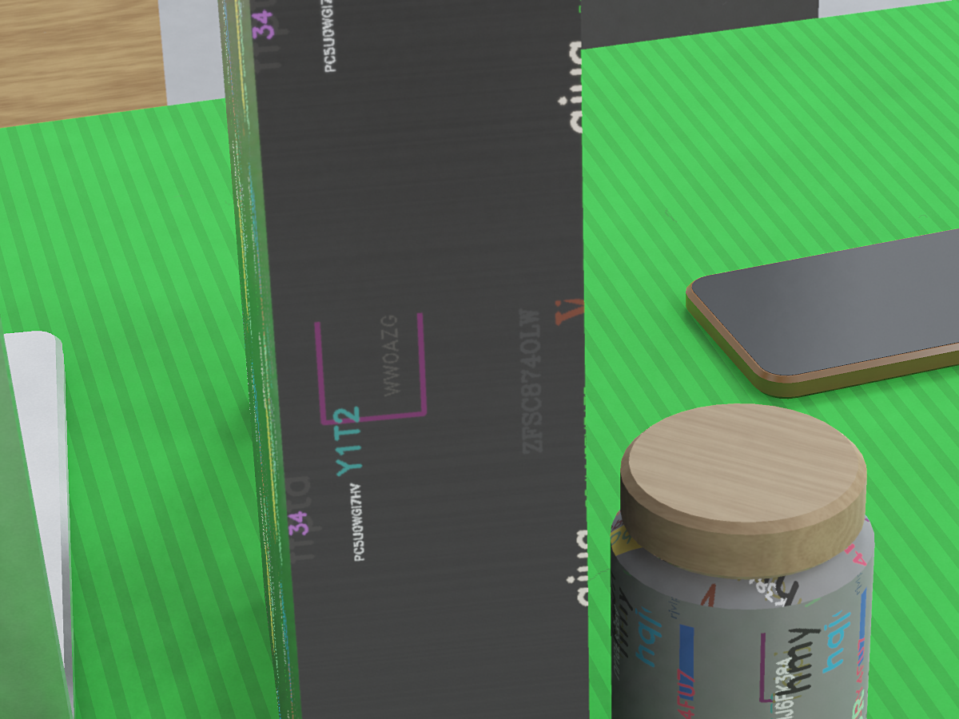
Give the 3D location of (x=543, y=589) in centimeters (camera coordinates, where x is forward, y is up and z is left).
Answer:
(53.3, -4.3, -1.2)

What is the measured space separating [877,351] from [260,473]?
25.9cm

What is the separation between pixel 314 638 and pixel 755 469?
0.481 ft

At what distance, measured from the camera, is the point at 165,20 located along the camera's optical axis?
3.018m

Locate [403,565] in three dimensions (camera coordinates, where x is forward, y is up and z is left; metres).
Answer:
(0.526, -0.038, 0.014)

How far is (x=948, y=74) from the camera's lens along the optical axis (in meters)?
1.102

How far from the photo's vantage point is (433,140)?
48.5 centimetres

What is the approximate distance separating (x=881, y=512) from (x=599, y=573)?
0.288 feet

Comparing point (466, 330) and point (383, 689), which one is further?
point (383, 689)

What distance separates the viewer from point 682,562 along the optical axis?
24.82 inches

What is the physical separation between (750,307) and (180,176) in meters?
0.235

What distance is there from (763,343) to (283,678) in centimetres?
28.7

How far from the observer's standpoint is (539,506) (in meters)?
0.524

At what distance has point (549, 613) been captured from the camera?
0.536m

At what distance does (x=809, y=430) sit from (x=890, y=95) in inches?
17.88

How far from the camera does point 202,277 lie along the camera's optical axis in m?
0.972

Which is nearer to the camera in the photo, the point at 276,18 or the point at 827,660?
the point at 276,18

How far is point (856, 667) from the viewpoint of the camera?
65.2 centimetres

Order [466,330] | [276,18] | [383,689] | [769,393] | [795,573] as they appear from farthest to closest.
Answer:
[769,393], [795,573], [383,689], [466,330], [276,18]

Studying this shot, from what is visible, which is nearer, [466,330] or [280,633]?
[466,330]

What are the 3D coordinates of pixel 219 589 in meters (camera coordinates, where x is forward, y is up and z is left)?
(0.804, -0.065, 0.073)

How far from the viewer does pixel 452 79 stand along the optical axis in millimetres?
480

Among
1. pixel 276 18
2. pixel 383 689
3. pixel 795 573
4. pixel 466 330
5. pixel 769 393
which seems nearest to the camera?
pixel 276 18
